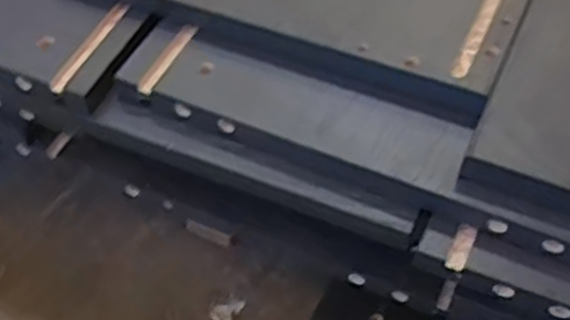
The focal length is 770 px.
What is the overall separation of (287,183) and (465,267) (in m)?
0.116

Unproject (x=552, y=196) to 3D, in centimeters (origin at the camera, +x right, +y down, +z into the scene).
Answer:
(14.8, 2.1, 44.2)

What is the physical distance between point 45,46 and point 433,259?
0.297 metres

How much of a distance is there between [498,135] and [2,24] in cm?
34.5

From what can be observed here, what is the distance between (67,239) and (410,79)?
50.3 cm

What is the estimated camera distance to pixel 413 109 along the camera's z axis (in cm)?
49.5

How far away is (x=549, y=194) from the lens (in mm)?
442

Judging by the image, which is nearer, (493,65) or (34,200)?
(493,65)

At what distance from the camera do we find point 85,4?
0.549m

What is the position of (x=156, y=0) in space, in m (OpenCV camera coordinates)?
(-0.090, -0.111, 0.540)

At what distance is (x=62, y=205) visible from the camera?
87.0cm

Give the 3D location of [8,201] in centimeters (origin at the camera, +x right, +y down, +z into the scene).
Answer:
(-32.4, 4.9, 87.8)

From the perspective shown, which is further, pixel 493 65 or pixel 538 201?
pixel 493 65

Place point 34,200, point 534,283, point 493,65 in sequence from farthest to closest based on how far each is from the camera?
1. point 34,200
2. point 493,65
3. point 534,283

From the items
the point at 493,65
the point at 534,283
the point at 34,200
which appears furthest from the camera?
the point at 34,200

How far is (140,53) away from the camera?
0.522 m

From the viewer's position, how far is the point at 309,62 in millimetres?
509

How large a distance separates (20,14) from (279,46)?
193mm

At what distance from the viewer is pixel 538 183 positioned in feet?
1.452

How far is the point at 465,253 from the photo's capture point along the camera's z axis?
455mm

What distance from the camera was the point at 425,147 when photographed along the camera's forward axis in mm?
474

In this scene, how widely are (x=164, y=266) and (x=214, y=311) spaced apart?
0.079m
